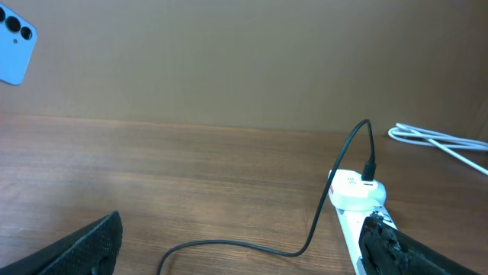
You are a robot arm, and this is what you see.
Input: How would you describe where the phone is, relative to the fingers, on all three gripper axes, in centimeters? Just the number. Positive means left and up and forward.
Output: +22.9, +6.5, +19.8
